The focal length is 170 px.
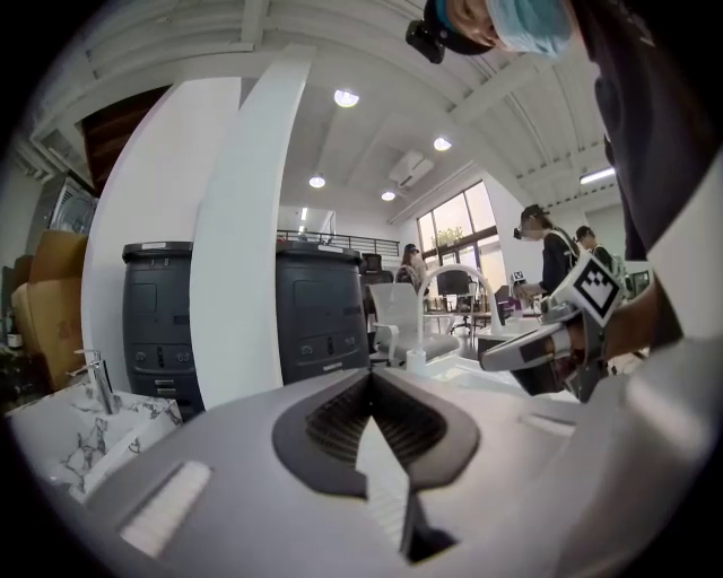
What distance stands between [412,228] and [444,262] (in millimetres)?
2124

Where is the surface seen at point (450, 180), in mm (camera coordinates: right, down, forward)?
(2806, -3524, 4690)

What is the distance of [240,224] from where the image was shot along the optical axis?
1.235ft

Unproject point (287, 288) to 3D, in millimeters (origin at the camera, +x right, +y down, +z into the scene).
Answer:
(-333, 5, 699)

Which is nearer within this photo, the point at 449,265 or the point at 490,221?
the point at 449,265

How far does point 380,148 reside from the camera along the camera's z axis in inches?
171.67

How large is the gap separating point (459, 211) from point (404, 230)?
2534 mm

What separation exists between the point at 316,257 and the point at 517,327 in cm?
134.0

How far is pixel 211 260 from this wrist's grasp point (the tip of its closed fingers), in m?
0.469

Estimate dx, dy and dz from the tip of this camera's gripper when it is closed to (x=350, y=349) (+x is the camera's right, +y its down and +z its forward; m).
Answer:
(-0.078, 0.267, 0.733)

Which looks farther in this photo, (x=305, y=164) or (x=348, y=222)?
(x=348, y=222)

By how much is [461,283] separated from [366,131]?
15.363 feet

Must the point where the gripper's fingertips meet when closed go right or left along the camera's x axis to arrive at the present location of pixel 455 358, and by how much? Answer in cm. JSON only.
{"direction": "right", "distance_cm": 35.2}

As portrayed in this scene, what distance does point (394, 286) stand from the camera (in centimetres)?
149.4

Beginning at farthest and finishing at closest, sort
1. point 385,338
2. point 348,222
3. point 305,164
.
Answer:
point 348,222, point 305,164, point 385,338

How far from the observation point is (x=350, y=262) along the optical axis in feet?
3.044

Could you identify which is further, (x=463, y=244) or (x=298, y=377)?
(x=463, y=244)

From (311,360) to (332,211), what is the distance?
6.270m

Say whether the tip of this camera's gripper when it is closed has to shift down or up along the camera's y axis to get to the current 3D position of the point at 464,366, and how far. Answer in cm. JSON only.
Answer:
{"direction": "down", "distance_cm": 23.4}

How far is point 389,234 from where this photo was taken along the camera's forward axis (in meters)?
7.064

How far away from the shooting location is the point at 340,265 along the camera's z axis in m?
0.875

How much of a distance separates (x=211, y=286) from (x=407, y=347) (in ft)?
3.255

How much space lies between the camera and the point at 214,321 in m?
0.332

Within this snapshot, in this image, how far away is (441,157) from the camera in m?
4.476

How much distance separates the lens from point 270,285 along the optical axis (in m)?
0.432

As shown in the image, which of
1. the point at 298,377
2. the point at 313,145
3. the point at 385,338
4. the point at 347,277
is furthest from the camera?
the point at 313,145

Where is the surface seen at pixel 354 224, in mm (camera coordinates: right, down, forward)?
(-401, -2467, 6374)
